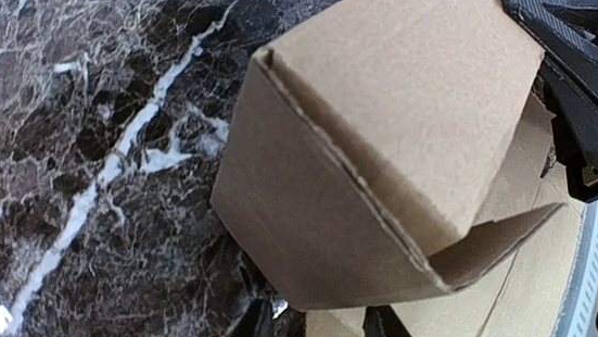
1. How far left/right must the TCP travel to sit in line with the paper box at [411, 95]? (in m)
0.017 m to the right
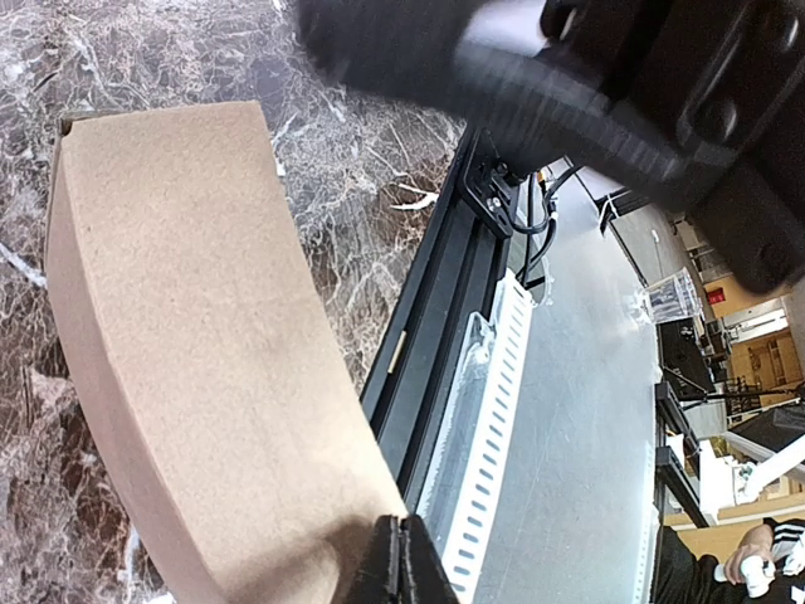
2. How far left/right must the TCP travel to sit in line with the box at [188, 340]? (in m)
0.043 m to the left
